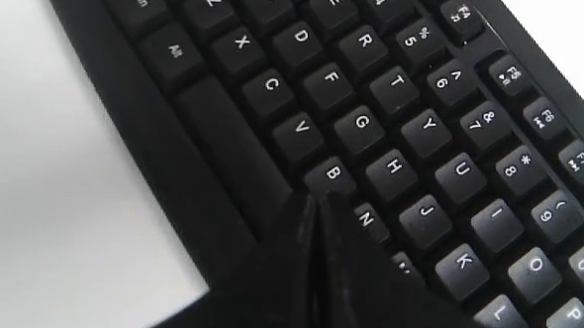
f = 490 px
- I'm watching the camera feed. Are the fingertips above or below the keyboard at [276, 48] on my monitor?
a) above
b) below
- b
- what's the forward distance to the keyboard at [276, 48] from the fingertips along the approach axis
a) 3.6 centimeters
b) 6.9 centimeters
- b
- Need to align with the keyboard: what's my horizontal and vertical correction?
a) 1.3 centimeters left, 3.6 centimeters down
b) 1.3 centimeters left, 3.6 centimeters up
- b
